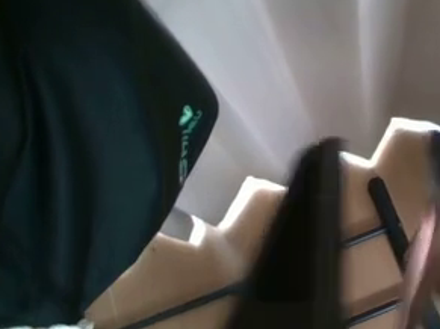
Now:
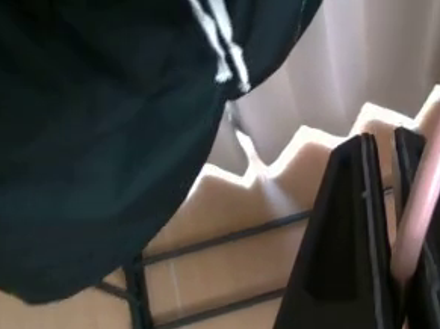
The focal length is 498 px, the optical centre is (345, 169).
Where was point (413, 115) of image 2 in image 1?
[368, 155]
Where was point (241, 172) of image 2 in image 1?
[186, 238]
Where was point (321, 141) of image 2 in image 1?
[270, 188]
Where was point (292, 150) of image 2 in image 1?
[240, 202]
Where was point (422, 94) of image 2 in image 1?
[375, 140]
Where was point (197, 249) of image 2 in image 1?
[147, 324]
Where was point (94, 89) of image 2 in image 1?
out of view
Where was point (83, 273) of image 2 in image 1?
out of view
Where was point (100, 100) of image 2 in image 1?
out of view
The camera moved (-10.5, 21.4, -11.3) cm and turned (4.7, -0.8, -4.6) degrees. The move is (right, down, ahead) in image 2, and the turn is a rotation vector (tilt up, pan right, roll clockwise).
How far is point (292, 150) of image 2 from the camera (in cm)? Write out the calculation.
In image 1: (240, 202)
Lens distortion: small
Without the rotation = (240, 202) rotated by (-4.7, 0.8, 4.6) degrees = (242, 235)
Parallax in y = 235 - 150 = 85 px
Pixels from centre = 235 - 169 = 66 px
Depth = (focal length × move down - pixels from centre × move ahead) / parallax = (498 × 21.4 - 66 × (-11.3)) / 85 = (10657.2 - (-745.8)) / 85 = 11403 / 85 = 134.2 cm
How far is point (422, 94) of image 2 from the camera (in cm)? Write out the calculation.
In image 1: (375, 140)
Lens distortion: small
Without the rotation = (375, 140) rotated by (-4.7, 0.8, 4.6) degrees = (383, 184)
Parallax in y = 184 - 94 = 90 px
Pixels from centre = 184 - 169 = 15 px
Depth = (focal length × move down - pixels from centre × move ahead) / parallax = (498 × 21.4 - 15 × (-11.3)) / 90 = (10657.2 - (-169.5)) / 90 = 10826.7 / 90 = 120.3 cm
